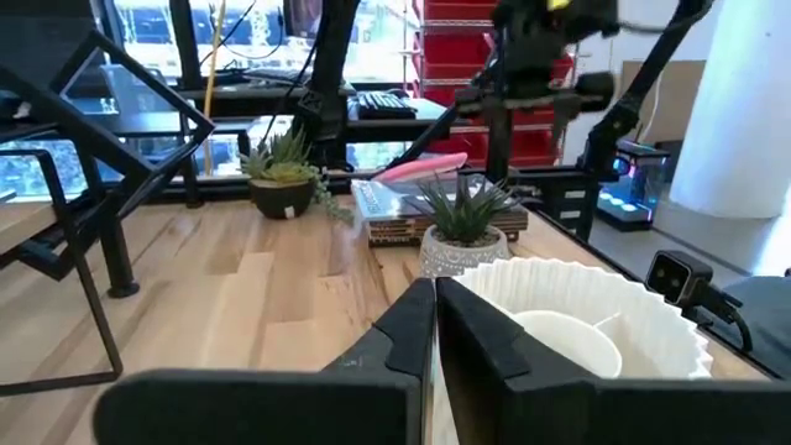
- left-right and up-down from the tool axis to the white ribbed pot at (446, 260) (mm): right by 39 and down by 123
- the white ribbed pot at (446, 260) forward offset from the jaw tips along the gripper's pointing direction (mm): 292
